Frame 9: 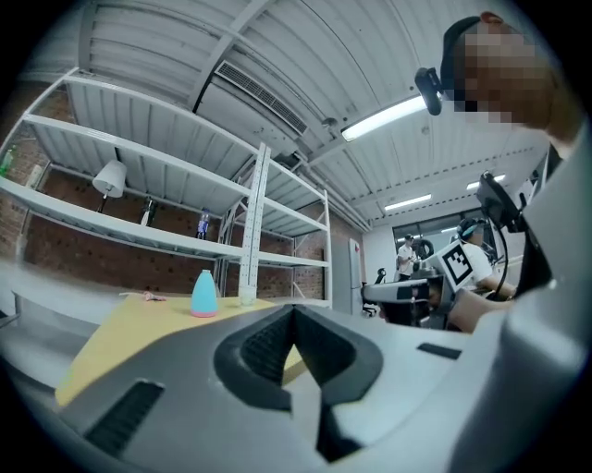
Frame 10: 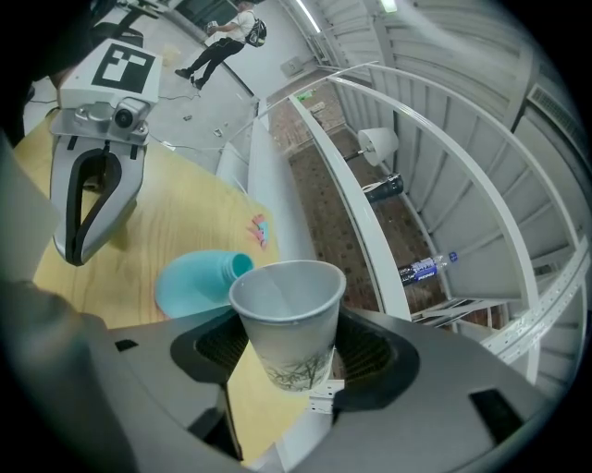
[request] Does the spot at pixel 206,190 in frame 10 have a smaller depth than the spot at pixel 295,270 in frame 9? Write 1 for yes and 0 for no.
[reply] 1
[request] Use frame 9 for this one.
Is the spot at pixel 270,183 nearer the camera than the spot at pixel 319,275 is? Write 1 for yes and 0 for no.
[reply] 1
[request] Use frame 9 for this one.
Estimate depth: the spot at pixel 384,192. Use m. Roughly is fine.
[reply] 3.0 metres
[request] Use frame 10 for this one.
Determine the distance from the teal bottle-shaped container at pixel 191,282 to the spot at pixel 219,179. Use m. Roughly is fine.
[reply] 0.3 metres
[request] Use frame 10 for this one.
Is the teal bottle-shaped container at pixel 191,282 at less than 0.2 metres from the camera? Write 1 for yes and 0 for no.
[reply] 1
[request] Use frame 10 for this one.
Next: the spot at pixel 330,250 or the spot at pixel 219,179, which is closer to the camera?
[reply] The spot at pixel 219,179
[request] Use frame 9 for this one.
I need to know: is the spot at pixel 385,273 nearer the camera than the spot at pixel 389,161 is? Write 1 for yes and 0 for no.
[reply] 0
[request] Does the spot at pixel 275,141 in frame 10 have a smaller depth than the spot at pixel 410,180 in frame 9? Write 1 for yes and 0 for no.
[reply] 1
